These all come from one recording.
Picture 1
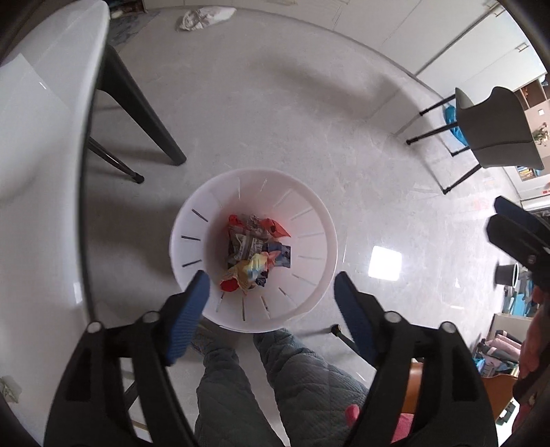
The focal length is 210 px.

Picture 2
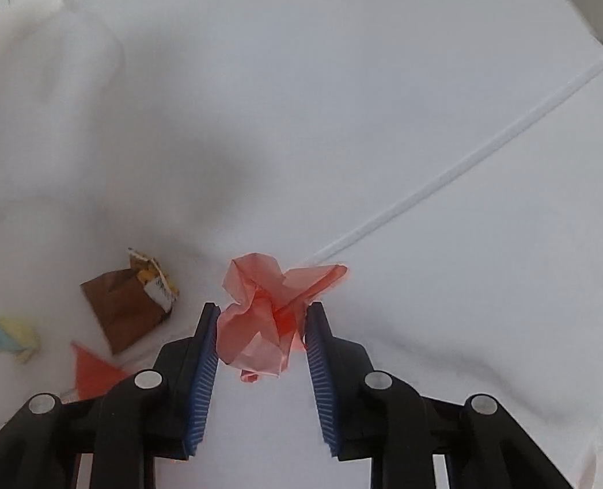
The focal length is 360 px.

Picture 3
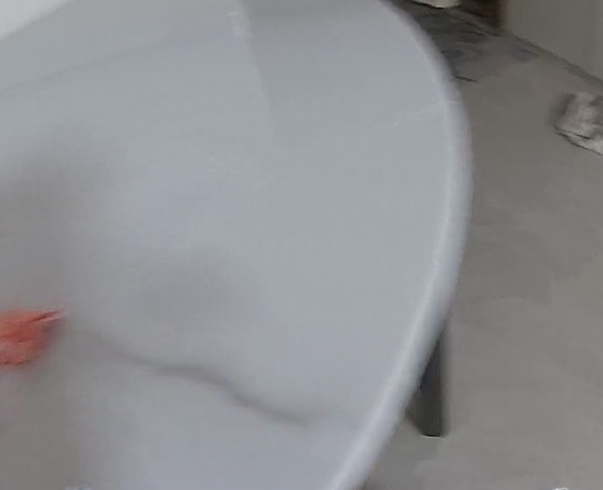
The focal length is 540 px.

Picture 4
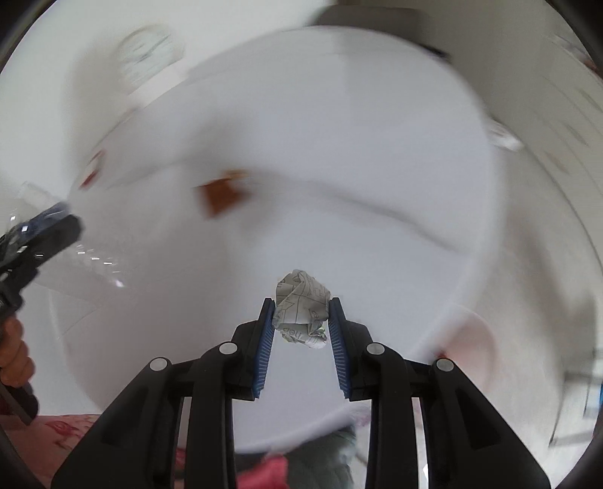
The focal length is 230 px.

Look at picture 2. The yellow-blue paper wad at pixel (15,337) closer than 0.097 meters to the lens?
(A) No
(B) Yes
A
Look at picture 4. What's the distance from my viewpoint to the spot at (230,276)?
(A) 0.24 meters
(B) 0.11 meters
A
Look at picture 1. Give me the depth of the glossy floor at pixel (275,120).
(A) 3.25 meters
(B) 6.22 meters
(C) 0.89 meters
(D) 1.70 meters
C
